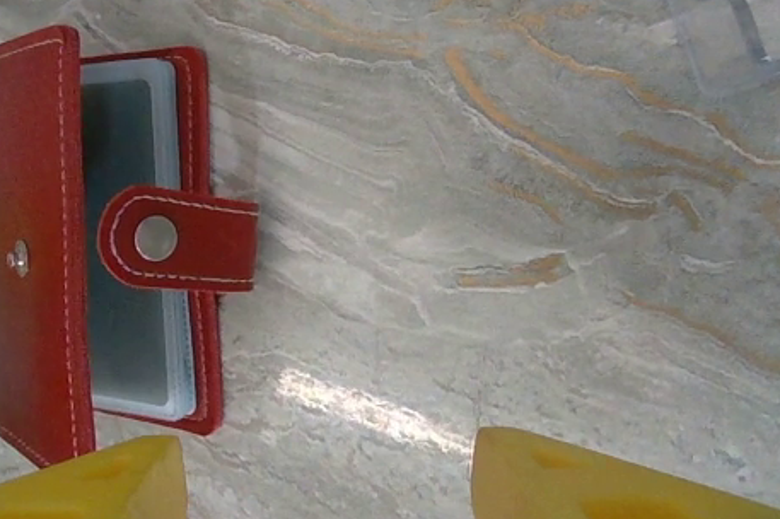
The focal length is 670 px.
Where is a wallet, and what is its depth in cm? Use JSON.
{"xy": [108, 243], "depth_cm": 14.1}
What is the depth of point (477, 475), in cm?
9.2
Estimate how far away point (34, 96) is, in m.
0.150
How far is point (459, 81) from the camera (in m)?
0.144
